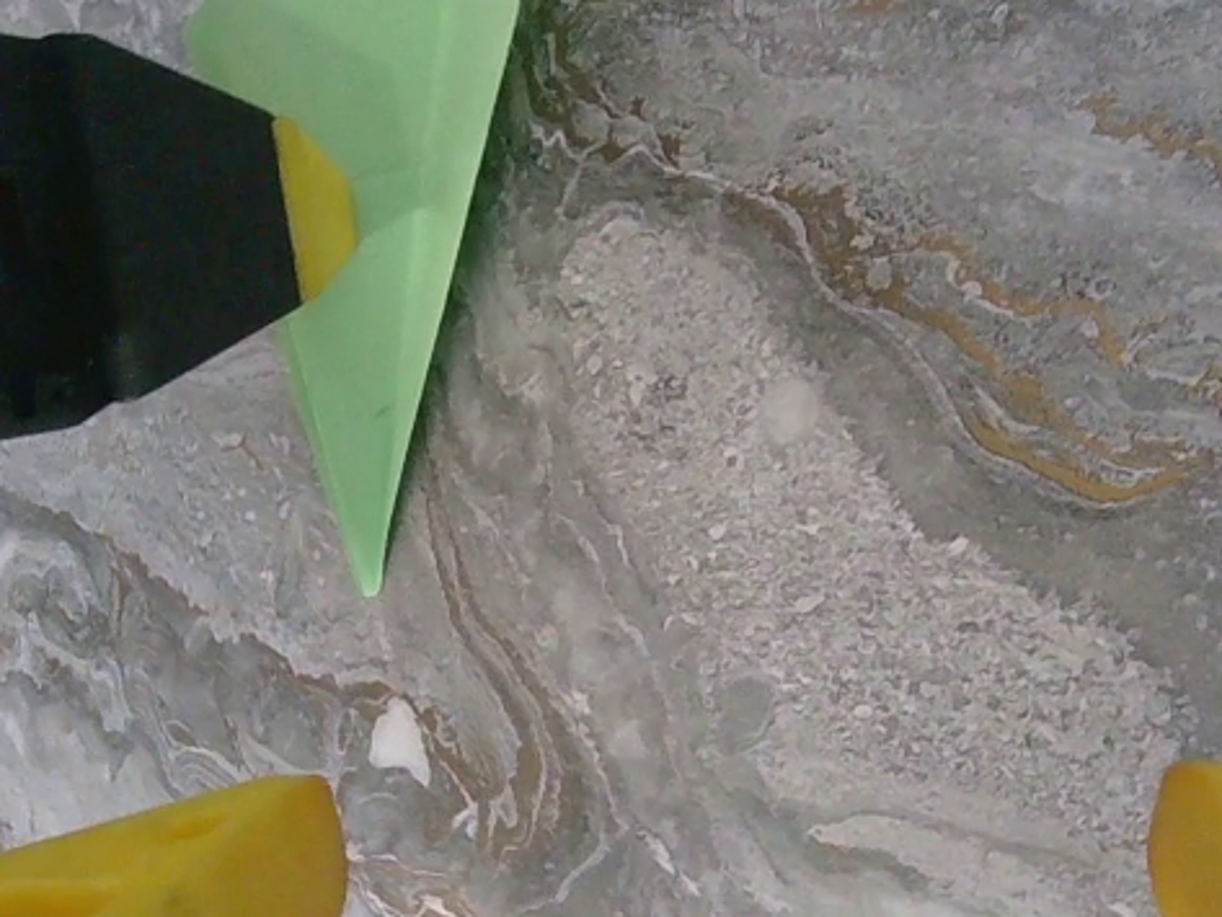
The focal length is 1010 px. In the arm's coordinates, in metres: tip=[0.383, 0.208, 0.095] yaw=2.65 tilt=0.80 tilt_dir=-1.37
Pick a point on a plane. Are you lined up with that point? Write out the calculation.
Plane: at (386, 50)
Where the gripper would land, going straight down: (1020, 719)
Error right in the picture: about -0.136 m
Error up in the picture: about 0.148 m
Picture right, in the arm's axes = (cos(yaw), sin(yaw)) = (cos(2.65), sin(2.65)) = (-0.882, 0.472)
Picture up, in the arm's axes = (-sin(yaw), cos(yaw)) = (-0.472, -0.882)
Move = error right * picture right + error up * picture up = -0.136 * (-0.882, 0.472) + 0.148 * (-0.472, -0.882) = (0.050, -0.195) m
Goal = tip + move = (0.383, 0.208) + (0.050, -0.195) = (0.433, 0.013) m
Length of the move = sqrt(0.050^2 + (-0.195)^2) = 0.201 m
Lined up (within 0.02 m)? 0.201 >= 0.02, so no
